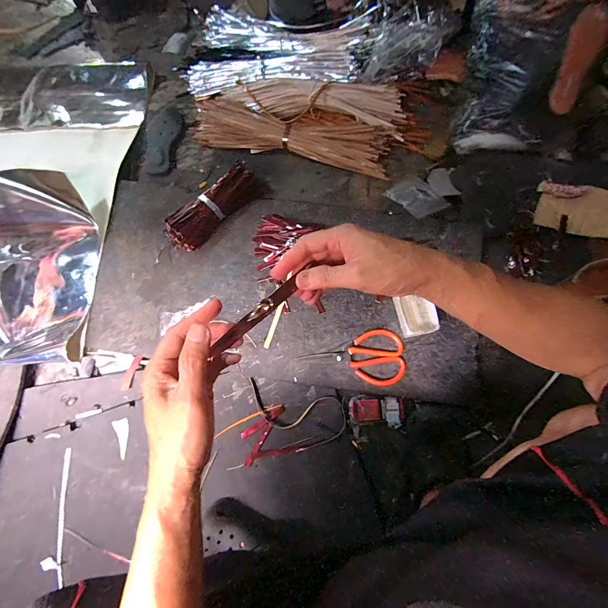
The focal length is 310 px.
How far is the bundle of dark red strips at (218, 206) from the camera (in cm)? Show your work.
Endpoints: (172, 241), (254, 175)
True size ≈ 25.9 cm
Size in the image = sqrt((254 - 172)^2 + (241 - 175)^2) = 105 px
Distance = focal length * true size / size in the image = 310 * 25.9 / 105 = 76.5 cm
